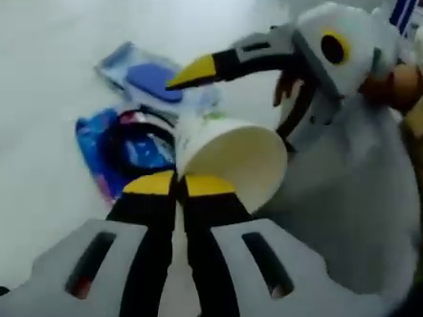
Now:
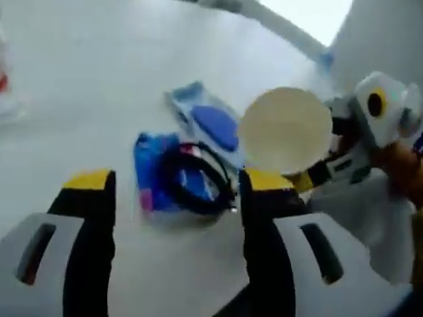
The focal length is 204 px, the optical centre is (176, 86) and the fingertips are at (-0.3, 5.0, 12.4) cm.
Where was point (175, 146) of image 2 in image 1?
[114, 119]
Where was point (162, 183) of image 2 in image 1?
[111, 163]
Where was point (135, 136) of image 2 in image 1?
[74, 124]
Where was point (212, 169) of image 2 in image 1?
[161, 129]
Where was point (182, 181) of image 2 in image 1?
[130, 154]
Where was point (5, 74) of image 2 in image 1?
out of view
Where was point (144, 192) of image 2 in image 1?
[98, 179]
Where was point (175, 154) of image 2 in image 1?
[118, 128]
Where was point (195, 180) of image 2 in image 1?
[146, 147]
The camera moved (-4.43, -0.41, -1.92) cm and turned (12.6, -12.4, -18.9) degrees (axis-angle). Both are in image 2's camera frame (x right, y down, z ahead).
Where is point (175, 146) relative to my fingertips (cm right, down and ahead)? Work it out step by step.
Same point in image 1: (114, 119)
Lens distortion: too large to triangulate
Depth by eye ~ 27.1 cm
Right of the camera ~ -0.2 cm
Down from the camera ~ 8.2 cm
From the fingertips = (right, down, depth) - fingertips = (-0.2, 8.2, 27.1) - (-0.3, 5.0, 12.4) = (0.1, 3.2, 14.7) cm
Is that point where the fingertips would close? no
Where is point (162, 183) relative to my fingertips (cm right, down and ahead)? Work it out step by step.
Same point in image 1: (111, 163)
Lens distortion: too large to triangulate
Depth by eye ~ 21.3 cm
Right of the camera ~ -1.7 cm
Down from the camera ~ 11.1 cm
From the fingertips = (right, down, depth) - fingertips = (-1.7, 11.1, 21.3) - (-0.3, 5.0, 12.4) = (-1.4, 6.1, 8.9) cm
Is that point where the fingertips would close? no
